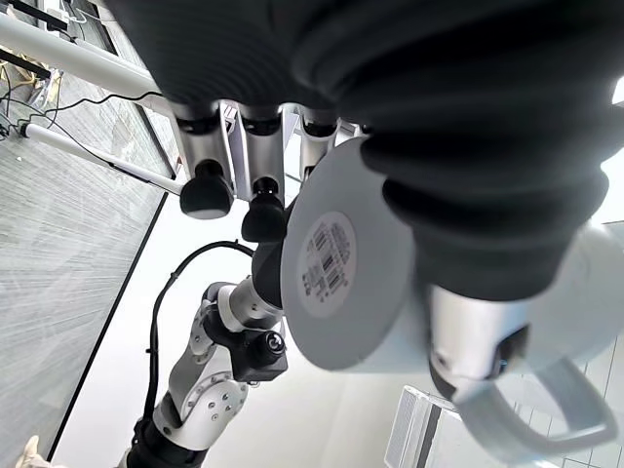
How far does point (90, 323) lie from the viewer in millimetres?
2113

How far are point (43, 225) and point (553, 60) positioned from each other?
1787 millimetres

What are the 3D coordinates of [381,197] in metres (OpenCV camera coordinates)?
(0.017, -0.015, 0.083)

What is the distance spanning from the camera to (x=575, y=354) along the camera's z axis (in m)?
0.09

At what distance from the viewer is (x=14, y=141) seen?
1033 millimetres

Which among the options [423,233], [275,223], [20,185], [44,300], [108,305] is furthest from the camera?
[108,305]

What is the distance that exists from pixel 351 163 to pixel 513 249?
0.05 meters

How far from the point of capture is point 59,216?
4.664 feet

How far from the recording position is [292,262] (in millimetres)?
122

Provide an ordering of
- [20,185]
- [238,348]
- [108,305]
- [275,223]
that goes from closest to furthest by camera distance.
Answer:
[275,223] < [238,348] < [20,185] < [108,305]

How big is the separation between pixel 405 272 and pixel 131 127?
2.13m

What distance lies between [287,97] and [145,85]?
0.63 meters

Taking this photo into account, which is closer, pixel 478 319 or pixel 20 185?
pixel 478 319

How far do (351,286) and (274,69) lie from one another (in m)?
0.07

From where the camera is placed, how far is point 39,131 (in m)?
1.11

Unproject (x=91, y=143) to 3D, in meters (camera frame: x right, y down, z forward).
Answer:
(-1.087, -0.511, 1.455)

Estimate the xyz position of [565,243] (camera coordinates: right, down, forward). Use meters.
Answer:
(0.049, -0.002, 0.062)

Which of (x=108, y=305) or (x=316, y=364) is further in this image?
(x=108, y=305)

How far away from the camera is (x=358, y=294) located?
0.10 m

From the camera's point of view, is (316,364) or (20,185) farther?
(20,185)

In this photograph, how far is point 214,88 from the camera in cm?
8.7

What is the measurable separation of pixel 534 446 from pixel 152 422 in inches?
13.37

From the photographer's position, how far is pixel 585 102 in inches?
1.96
